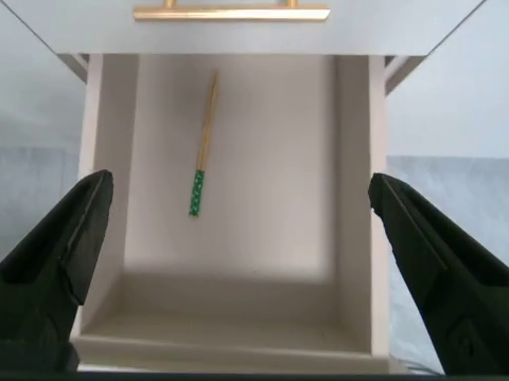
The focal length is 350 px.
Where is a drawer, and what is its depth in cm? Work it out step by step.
Position in the image: (371, 26)
Edge pixels: (31, 27), (454, 27)
Apparent size = 454 − 31 = 423 px
True size ≈ 35.1 cm
Distance from the camera = focal length × true size ÷ apparent size = 350 × 35.1 ÷ 423 = 29.0 cm
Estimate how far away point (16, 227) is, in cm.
93.9
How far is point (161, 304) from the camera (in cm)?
52.4
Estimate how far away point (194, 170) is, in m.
0.556
